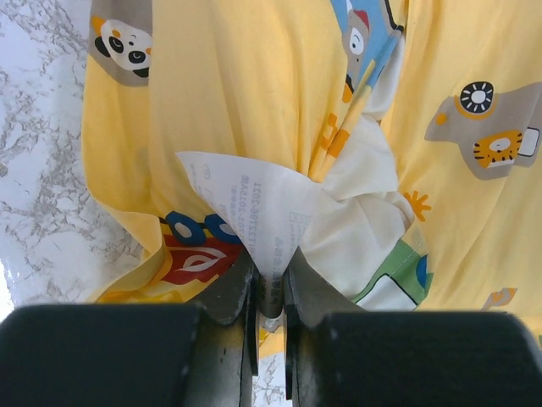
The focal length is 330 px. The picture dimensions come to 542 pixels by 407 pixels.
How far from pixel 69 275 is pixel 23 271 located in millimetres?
20

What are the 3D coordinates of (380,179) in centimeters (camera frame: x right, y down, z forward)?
(4.9, -1.2, 15.5)

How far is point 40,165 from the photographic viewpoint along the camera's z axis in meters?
0.168

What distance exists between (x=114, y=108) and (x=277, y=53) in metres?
0.081

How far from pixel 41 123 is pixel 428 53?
0.203 metres

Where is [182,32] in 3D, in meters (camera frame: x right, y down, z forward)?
(-0.034, -0.063, 0.121)

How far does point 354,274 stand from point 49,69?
188 mm

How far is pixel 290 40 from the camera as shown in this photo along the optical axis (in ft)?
0.385

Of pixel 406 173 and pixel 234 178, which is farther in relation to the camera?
pixel 406 173

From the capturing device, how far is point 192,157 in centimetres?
11.3

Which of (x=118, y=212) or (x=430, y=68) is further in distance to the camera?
(x=430, y=68)

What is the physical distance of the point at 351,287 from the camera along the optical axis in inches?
5.95

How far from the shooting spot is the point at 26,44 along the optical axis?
6.69 inches

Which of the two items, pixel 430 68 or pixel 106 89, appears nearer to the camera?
pixel 106 89

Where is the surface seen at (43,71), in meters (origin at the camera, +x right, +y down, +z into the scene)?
(-0.122, -0.070, 0.173)

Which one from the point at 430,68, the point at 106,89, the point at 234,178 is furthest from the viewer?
the point at 430,68

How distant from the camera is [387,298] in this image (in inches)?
6.15

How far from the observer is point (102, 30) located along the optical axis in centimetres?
14.6

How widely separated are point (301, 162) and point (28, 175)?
140mm

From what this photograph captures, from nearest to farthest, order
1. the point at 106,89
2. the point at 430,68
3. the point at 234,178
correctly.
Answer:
the point at 234,178
the point at 106,89
the point at 430,68

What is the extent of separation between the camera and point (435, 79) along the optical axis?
172 millimetres

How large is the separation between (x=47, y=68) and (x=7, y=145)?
4.6 cm

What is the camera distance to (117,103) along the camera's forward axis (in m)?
0.149
